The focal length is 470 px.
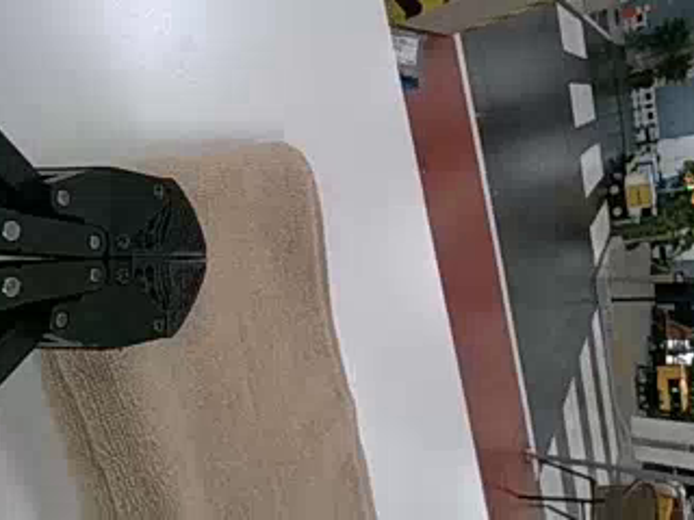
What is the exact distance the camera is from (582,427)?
4.750m

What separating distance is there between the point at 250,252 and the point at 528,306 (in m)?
3.658

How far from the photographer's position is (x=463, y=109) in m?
2.810

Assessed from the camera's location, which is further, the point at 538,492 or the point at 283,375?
the point at 538,492

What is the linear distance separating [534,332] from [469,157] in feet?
5.436

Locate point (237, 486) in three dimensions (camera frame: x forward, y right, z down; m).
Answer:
(0.250, -0.058, 0.120)

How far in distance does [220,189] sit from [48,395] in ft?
0.407

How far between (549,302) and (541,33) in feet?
9.243

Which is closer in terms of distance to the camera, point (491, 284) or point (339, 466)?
point (339, 466)

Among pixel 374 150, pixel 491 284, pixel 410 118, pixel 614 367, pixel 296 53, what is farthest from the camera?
pixel 614 367

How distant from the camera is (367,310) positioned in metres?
0.394

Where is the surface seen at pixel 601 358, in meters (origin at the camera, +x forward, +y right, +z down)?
(6.021, 3.344, 1.295)

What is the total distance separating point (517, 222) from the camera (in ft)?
11.584

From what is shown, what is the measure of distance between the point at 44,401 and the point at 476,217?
281.2 centimetres

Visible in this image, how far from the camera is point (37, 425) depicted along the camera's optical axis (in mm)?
199

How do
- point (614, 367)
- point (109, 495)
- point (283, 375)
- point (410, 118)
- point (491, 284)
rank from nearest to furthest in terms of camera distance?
point (109, 495), point (283, 375), point (410, 118), point (491, 284), point (614, 367)

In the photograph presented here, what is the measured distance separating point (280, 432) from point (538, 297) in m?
3.938

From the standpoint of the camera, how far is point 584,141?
20.969 feet

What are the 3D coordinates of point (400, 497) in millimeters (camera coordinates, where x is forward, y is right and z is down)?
(407, 47, 207)

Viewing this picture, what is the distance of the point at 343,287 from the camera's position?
1.214 ft

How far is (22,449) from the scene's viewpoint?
193 millimetres

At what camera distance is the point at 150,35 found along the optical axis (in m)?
0.252

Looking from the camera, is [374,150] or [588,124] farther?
[588,124]
